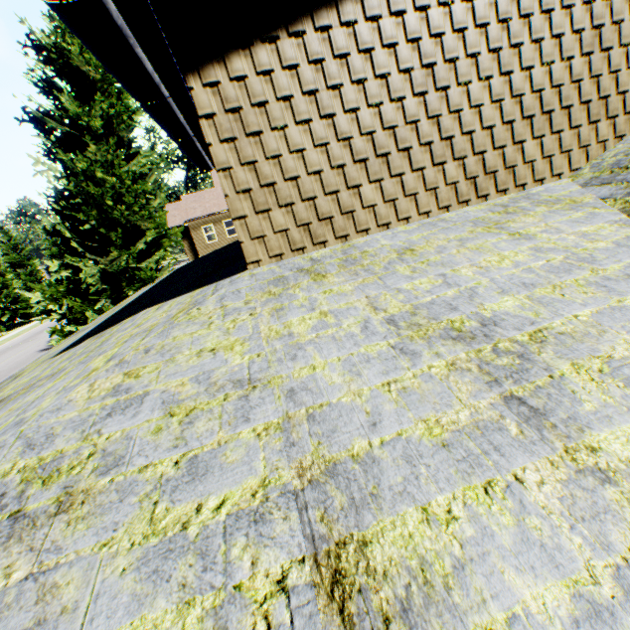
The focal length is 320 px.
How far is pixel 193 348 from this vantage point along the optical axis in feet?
9.45

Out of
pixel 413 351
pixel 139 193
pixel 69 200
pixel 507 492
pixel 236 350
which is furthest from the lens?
pixel 139 193

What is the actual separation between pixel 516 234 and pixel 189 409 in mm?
3724

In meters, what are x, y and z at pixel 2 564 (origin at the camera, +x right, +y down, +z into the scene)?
(-1.51, 1.21, 1.53)

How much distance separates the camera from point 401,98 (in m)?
4.10

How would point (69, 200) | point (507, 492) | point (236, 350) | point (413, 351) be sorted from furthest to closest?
point (69, 200)
point (236, 350)
point (413, 351)
point (507, 492)

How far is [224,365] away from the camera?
2560mm

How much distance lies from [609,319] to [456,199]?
305 cm

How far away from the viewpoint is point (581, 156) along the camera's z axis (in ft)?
15.9

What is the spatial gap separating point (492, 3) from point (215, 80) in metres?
3.60

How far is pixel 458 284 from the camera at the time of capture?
2.87m

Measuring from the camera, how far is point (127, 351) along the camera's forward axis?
316 centimetres

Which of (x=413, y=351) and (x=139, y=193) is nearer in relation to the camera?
(x=413, y=351)

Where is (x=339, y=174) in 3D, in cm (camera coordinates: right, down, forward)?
(32, -185, 420)

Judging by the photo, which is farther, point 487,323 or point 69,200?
point 69,200

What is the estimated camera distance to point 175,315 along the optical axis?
149 inches

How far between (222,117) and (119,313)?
584 centimetres

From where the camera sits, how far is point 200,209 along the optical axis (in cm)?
2981

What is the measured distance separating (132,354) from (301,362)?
175 centimetres

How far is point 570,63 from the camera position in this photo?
4415mm

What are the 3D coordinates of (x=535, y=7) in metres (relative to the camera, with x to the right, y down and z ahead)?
(2.83, -3.96, 4.12)

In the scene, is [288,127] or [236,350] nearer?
[236,350]

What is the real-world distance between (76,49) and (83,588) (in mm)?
18103
